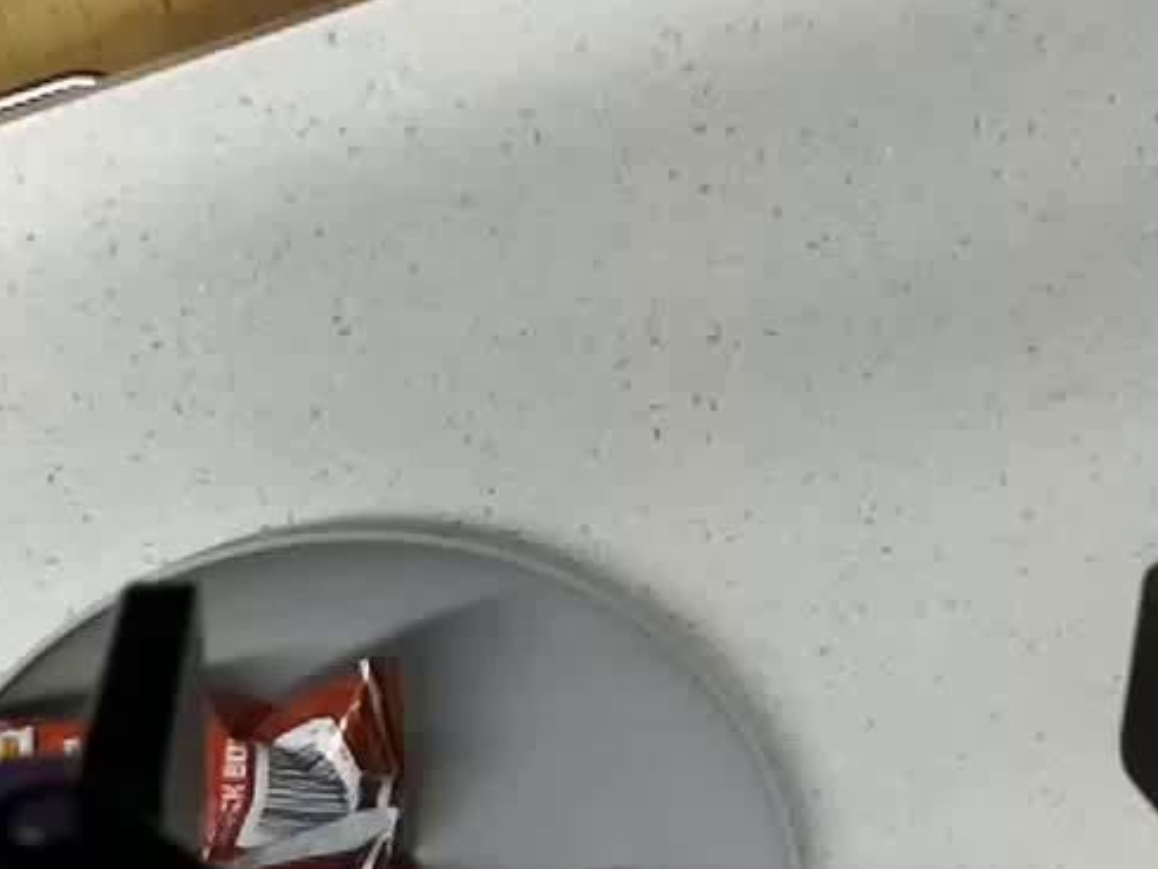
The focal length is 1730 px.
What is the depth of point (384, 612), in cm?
47.5
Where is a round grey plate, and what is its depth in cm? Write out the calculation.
Position in the image: (584, 754)
Edge pixels: (411, 841), (650, 626)
Apparent size = √((650 - 411)² + (841 - 626)²) = 321 px
Real size ≈ 9.3 cm
Depth = focal length · real size / apparent size = 1730 · 9.3 / 321 = 50.1 cm
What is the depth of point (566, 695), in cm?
48.8
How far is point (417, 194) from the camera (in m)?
0.444
